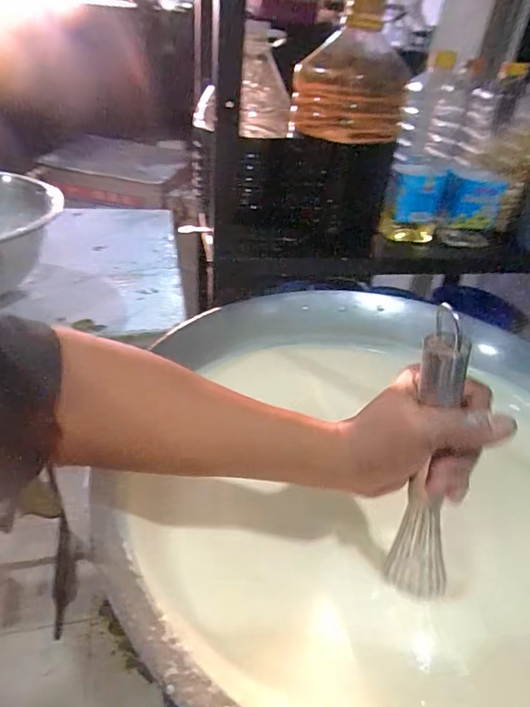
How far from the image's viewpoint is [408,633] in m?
0.353

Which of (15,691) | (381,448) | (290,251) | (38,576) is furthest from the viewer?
(38,576)

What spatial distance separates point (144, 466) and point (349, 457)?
0.448ft

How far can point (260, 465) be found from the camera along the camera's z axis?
0.310 meters

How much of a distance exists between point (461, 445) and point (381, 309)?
42.9 cm

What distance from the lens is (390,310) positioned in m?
0.679

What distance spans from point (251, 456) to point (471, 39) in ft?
3.771

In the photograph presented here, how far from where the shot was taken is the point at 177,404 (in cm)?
30.0

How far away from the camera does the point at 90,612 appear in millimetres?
1192

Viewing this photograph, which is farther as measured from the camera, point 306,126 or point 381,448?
point 306,126

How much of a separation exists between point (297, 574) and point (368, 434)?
0.564 feet

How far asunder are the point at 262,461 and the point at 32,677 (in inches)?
47.73

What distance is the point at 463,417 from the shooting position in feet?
0.876

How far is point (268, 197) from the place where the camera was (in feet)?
2.519

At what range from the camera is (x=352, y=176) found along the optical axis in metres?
0.733

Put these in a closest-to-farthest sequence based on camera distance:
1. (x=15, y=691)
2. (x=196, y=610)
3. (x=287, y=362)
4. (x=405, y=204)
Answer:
1. (x=196, y=610)
2. (x=287, y=362)
3. (x=405, y=204)
4. (x=15, y=691)

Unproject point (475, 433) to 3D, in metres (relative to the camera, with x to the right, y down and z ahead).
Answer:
(0.124, 0.047, 0.268)

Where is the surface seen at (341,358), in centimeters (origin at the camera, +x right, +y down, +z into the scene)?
(11.1, 0.7, 66.3)

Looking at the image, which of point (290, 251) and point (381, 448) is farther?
point (290, 251)

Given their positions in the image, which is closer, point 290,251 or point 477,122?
point 477,122

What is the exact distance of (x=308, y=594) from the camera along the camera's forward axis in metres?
0.376

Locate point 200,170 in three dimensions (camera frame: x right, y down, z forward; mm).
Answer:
(-105, -297, 741)

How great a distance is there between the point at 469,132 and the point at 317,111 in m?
0.251
